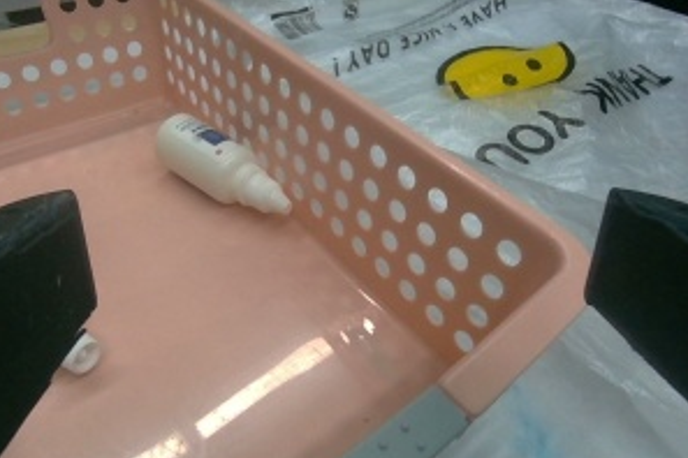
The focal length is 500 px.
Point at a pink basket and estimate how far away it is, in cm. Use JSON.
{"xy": [427, 223], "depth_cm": 18.0}
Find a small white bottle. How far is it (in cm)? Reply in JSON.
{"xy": [218, 163], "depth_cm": 24.4}
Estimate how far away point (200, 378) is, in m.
0.194
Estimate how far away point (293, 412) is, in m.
0.186
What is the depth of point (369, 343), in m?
0.208
